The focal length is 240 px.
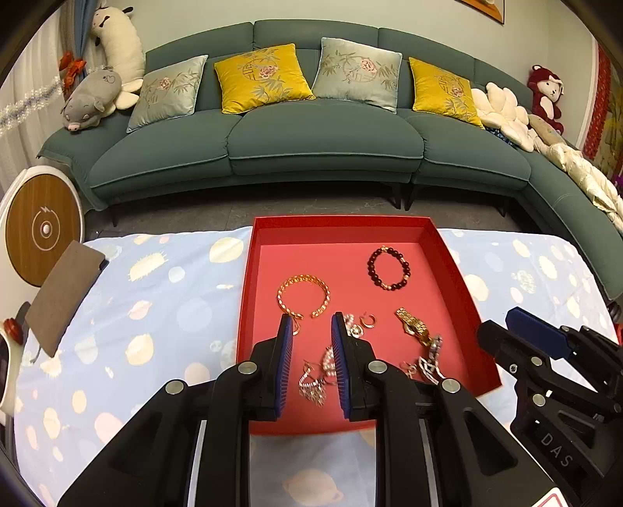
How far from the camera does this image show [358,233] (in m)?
0.324

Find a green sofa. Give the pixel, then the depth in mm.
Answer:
[311, 135], 729 mm

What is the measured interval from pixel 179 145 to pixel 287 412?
887 mm

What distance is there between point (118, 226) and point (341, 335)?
4.500 ft

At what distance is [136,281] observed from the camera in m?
0.282

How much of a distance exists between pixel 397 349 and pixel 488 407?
0.141m

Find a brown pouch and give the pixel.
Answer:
(64,290)

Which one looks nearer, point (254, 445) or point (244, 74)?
point (254, 445)

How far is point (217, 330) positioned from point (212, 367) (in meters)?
0.043

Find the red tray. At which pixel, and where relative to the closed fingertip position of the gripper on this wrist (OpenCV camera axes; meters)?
(447, 292), offset (0.170, 0.003, 0.138)

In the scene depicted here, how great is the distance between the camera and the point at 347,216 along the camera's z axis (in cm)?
30.2

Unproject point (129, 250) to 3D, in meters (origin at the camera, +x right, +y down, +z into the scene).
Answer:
(-0.310, -0.020, 0.323)

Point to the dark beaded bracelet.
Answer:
(389, 268)

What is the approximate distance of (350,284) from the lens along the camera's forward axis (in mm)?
294

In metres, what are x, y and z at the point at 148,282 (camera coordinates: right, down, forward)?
(-0.231, 0.029, 0.283)

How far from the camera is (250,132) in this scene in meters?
0.729

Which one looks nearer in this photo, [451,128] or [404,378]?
[404,378]

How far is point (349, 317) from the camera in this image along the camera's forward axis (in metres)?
0.252

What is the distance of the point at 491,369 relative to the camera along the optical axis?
17.4 centimetres

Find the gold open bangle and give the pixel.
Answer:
(303,297)

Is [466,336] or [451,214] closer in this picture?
[466,336]

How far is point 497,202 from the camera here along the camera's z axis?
1136 millimetres
